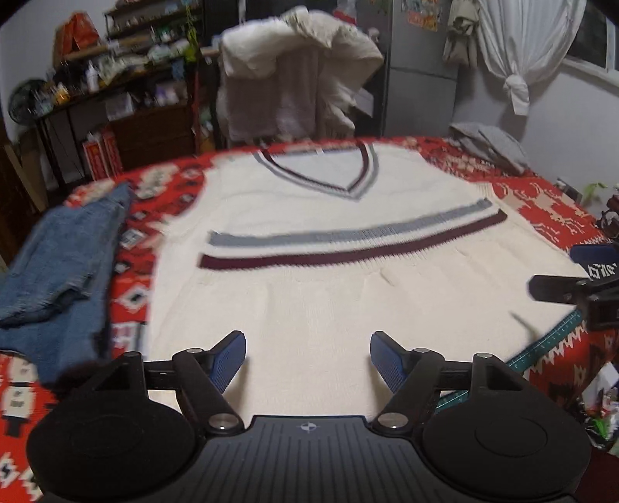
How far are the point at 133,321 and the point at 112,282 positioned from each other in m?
0.07

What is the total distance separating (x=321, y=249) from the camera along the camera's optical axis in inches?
9.98

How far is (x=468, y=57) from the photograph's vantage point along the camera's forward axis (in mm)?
1114

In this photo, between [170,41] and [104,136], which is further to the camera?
[104,136]

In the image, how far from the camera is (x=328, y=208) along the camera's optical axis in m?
0.31

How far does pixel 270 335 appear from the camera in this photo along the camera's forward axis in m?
0.18

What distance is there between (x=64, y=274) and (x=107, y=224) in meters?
0.08

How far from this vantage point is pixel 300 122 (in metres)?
0.87

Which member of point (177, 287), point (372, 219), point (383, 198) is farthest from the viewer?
point (383, 198)

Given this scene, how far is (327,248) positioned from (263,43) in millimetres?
717

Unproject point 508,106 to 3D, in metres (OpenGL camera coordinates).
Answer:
(1.111, 0.910, -1.128)

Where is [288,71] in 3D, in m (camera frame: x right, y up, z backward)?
(-0.065, 0.617, -0.742)

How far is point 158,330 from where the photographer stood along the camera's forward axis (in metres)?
0.19

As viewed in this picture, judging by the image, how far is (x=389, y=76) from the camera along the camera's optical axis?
1.29m

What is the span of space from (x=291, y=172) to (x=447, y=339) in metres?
0.30

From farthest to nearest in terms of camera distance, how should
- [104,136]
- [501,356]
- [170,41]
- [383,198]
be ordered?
[104,136], [170,41], [383,198], [501,356]

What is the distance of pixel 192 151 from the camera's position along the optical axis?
1.49 metres

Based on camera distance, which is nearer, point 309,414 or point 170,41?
point 309,414

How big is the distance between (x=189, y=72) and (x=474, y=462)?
174.2 cm

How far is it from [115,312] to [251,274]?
129 mm

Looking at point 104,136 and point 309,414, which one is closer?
point 309,414

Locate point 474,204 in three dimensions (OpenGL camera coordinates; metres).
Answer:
(0.209, 0.083, -0.316)

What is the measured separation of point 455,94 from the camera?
1463 mm
